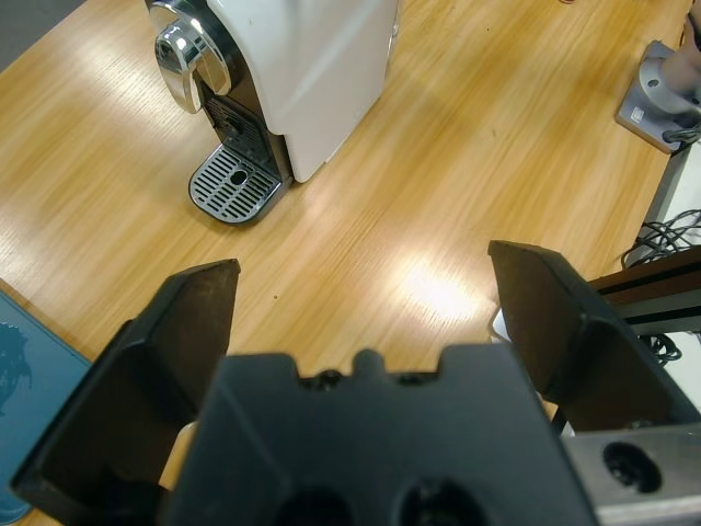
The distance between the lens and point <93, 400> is 61 mm.
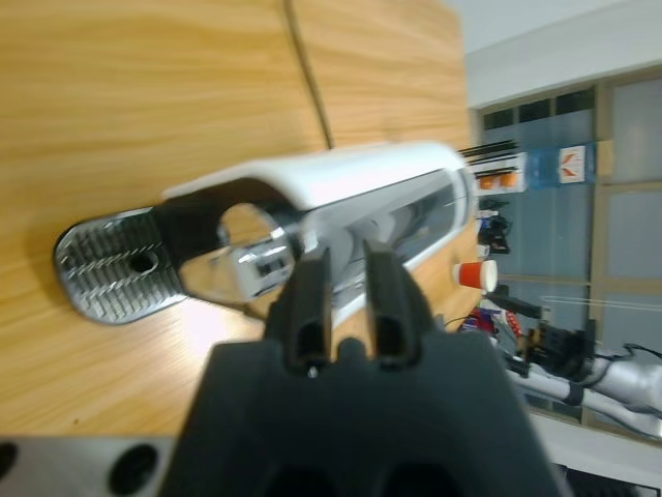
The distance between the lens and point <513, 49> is 1994 mm.
